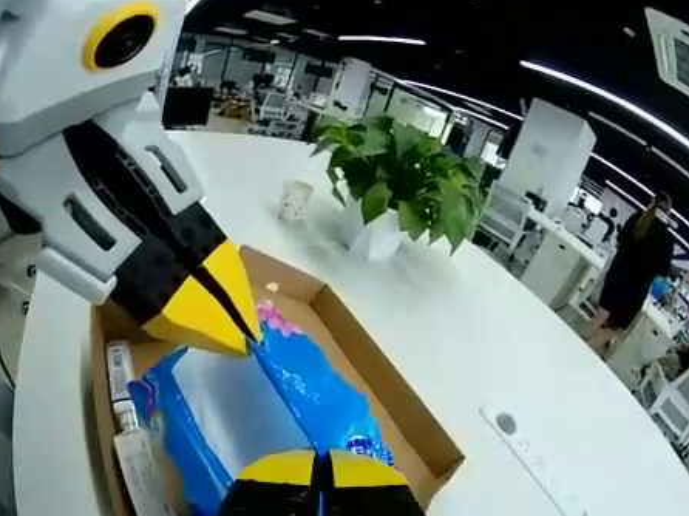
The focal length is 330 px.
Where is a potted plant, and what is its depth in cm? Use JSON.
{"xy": [408, 184], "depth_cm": 55.5}
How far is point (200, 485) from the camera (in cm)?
10.8
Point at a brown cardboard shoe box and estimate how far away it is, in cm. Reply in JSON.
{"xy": [425, 454], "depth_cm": 31.4}
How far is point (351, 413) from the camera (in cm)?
13.2
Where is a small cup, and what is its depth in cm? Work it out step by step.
Location: (295, 195)
Opposite edges: (287, 220), (300, 180)
Size in pixels = √((300 - 287)² + (220 - 180)²) = 42 px
True size ≈ 9.9 cm
Depth = focal length · true size / size in pixels = 330 · 9.9 / 42 = 77.8 cm
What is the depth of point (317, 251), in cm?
65.7
